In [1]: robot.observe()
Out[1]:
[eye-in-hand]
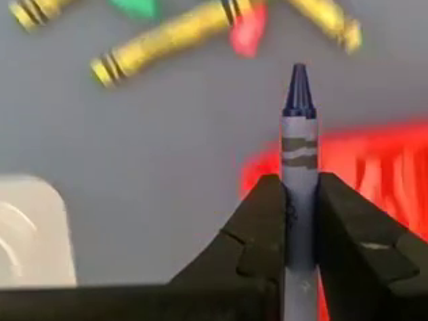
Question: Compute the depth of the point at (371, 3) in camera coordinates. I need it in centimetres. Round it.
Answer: 20

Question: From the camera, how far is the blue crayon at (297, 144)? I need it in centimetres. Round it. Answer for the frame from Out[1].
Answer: 10

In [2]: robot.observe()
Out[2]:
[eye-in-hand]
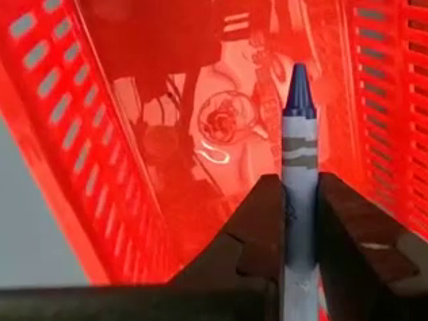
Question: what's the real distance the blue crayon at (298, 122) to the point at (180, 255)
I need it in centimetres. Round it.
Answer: 10

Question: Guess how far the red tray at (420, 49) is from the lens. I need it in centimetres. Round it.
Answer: 12

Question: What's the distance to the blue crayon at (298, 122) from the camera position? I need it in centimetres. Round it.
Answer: 10

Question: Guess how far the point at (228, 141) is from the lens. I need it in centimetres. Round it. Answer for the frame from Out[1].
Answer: 22

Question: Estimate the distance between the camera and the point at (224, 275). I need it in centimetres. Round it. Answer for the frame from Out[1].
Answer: 6

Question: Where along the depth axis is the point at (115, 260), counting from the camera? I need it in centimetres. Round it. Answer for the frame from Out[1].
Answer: 24

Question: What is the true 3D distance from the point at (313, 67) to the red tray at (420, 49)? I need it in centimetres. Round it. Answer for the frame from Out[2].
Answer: 4

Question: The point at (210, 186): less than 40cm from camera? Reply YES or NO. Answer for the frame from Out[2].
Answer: YES.

